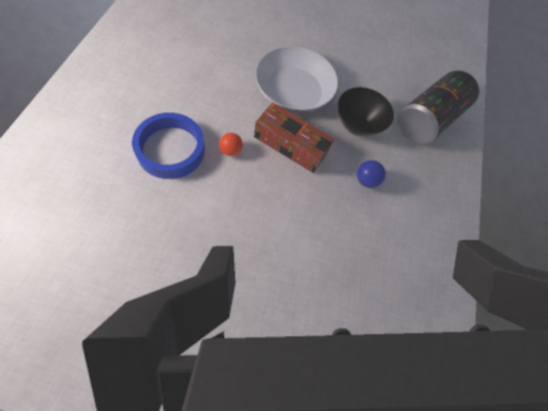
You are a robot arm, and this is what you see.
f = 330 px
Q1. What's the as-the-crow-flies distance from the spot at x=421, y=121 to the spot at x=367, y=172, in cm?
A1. 12.2 cm

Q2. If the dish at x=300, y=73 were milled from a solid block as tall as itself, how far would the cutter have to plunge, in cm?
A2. 2.6 cm

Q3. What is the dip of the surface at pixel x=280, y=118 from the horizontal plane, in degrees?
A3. 0 degrees

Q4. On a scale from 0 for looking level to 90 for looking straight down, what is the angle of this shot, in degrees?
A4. 65 degrees

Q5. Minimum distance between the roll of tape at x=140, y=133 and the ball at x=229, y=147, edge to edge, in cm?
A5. 2.1 cm

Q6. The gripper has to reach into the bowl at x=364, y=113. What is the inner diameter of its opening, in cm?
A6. 8.3 cm

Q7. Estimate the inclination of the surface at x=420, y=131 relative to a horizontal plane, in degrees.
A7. 90 degrees

